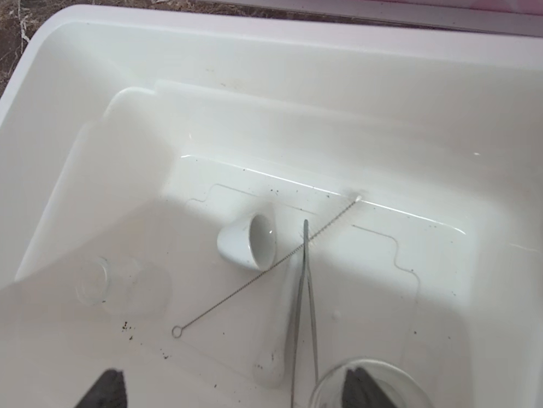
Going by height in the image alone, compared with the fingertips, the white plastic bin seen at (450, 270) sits higher.
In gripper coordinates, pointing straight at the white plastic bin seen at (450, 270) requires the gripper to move down.
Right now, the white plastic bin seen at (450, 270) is 240 mm from the gripper tips.
